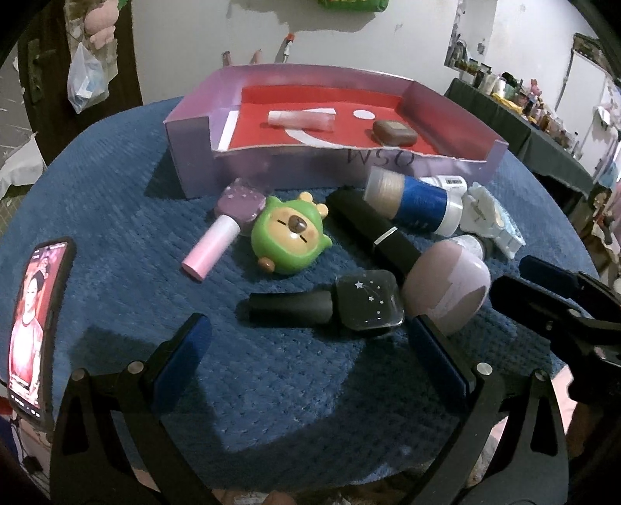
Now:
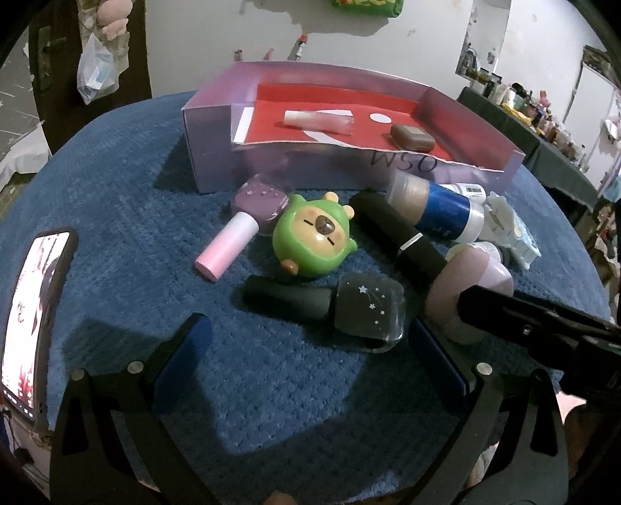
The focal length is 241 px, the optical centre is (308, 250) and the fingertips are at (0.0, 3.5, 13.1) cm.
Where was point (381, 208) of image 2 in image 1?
[355, 204]
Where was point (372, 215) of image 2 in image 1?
[346, 211]
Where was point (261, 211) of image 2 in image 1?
[242, 213]
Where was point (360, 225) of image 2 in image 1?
[336, 222]
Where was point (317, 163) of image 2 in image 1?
[297, 164]
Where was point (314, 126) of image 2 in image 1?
[297, 126]
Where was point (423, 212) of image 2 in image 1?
[399, 207]
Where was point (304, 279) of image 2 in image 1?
[281, 276]
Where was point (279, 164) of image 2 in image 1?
[260, 168]
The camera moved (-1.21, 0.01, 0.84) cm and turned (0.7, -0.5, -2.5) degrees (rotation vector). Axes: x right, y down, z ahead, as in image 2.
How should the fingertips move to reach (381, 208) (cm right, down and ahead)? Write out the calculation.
In image 1: (355, 204)
Lens distortion: too large to triangulate
Depth by eye: about 14.9 cm
Right of the camera: about 4.8 cm
Down from the camera: about -2.8 cm
Offset = (right, down, depth) - fingertips = (4.8, -2.8, 14.9) - (0.0, 3.5, 13.1) = (4.8, -6.3, 1.8) cm
Between the fingers? no
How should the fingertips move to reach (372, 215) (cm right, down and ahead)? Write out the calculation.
In image 1: (346, 211)
Lens distortion: too large to triangulate
Depth by eye: about 14.8 cm
Right of the camera: about 4.1 cm
Down from the camera: about -2.3 cm
Offset = (right, down, depth) - fingertips = (4.1, -2.3, 14.8) - (0.0, 3.5, 13.1) = (4.1, -5.8, 1.7) cm
Between the fingers? no
